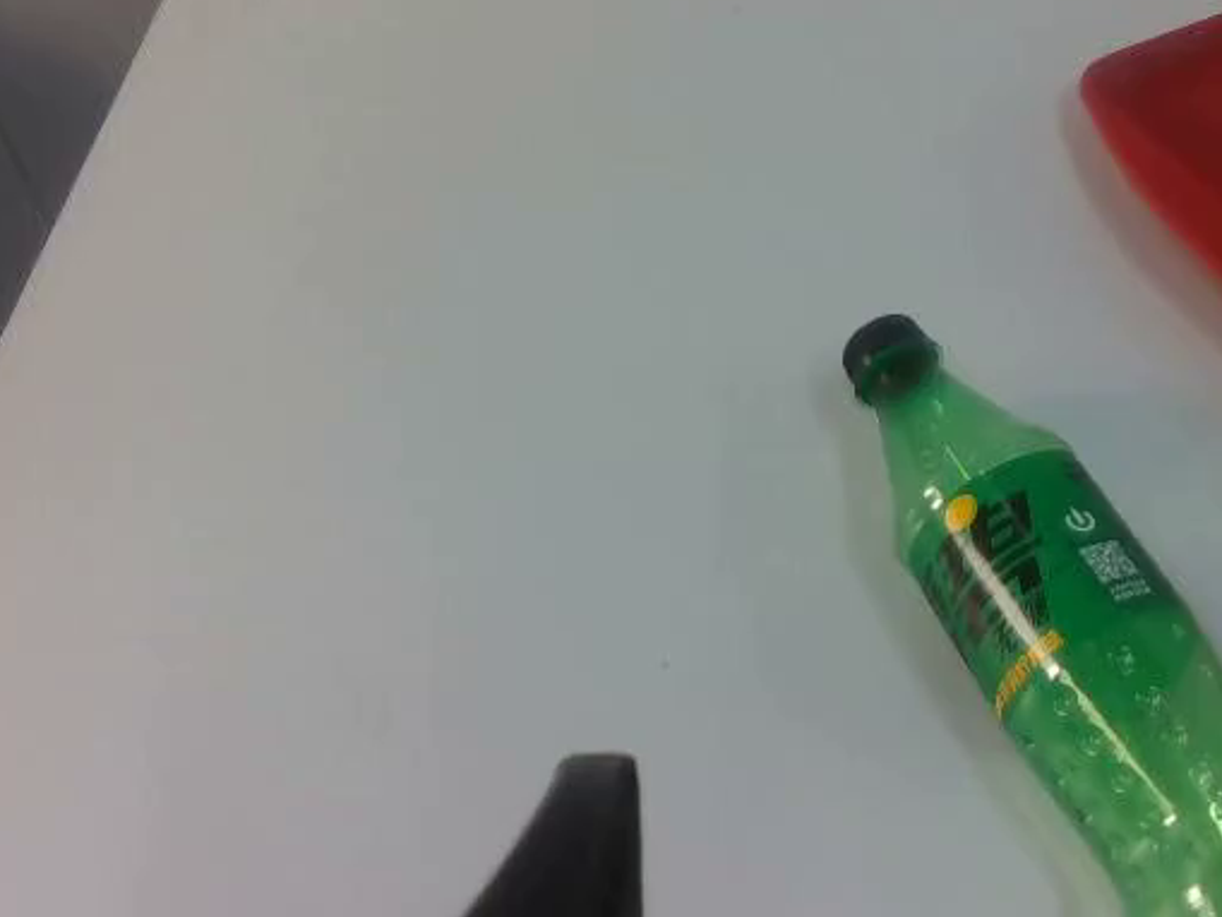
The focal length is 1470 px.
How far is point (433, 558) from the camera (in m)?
0.49
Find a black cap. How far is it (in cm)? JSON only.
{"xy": [891, 351], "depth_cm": 48.0}
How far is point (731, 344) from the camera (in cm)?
54.1
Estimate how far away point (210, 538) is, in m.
0.50
